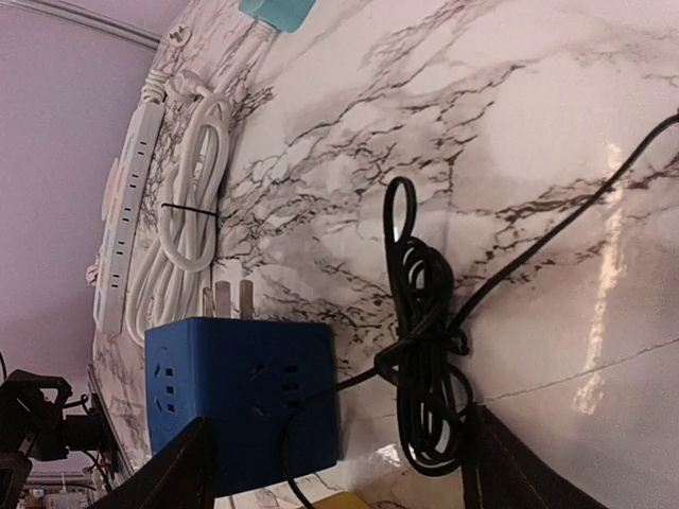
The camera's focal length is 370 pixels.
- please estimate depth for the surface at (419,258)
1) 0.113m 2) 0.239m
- 1)
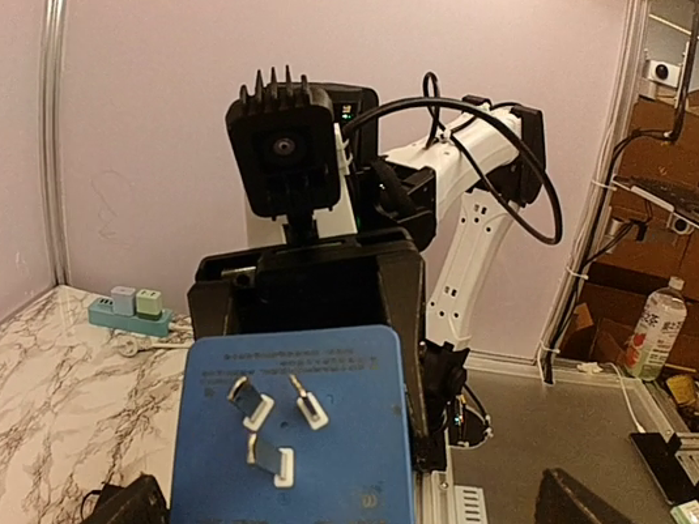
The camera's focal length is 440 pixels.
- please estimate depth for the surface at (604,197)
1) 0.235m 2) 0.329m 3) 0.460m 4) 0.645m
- 4)
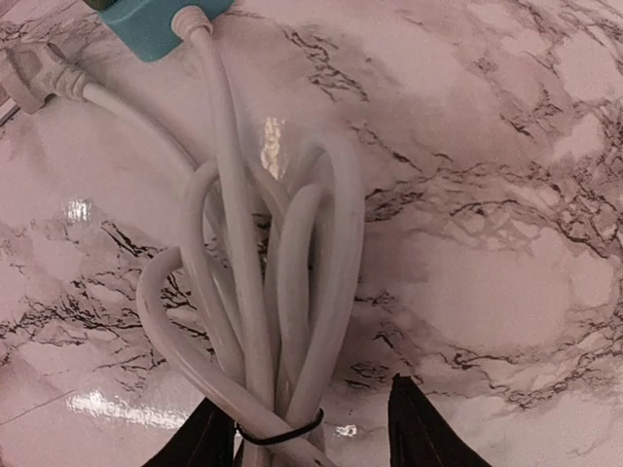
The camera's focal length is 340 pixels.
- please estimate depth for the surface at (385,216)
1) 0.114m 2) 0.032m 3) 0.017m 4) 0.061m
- 1)
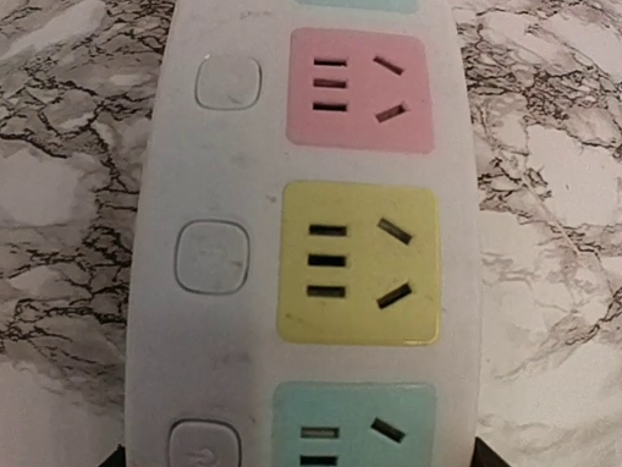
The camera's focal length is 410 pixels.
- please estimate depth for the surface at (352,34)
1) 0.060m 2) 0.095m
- 2)
